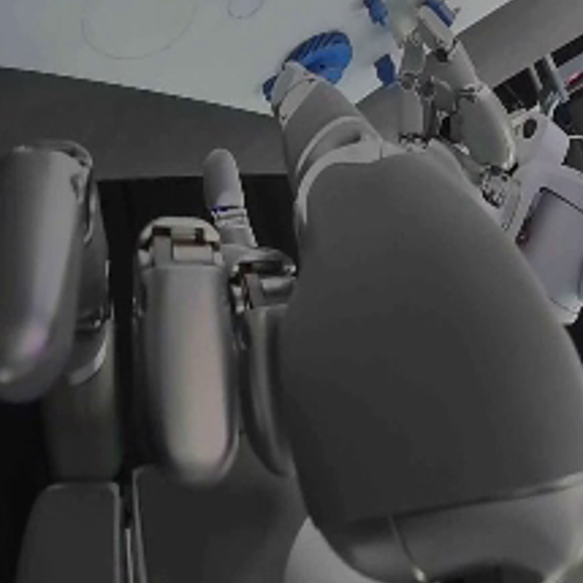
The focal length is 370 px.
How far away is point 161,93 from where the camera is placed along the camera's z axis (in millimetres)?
242

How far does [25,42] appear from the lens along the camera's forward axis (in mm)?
134

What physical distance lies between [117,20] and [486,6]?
1.095 ft

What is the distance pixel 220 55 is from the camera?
219mm

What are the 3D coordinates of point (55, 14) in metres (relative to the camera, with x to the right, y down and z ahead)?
(-0.115, -0.098, 0.130)

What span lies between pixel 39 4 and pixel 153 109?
0.447ft

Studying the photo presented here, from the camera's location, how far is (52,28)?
136 millimetres

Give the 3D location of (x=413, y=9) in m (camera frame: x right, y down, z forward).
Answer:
(0.096, -0.175, 0.238)

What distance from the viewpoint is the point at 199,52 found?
208 mm

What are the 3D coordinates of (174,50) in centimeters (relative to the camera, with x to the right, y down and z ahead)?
(-7.3, -11.5, 19.5)

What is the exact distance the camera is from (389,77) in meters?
0.318

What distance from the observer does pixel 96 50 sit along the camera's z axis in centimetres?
16.4

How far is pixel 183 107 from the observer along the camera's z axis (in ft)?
0.887

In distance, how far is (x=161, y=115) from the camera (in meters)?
0.266
